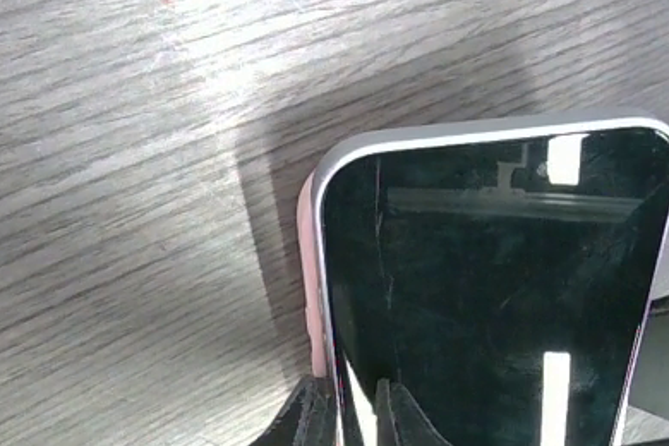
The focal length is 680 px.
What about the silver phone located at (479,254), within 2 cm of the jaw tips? No.
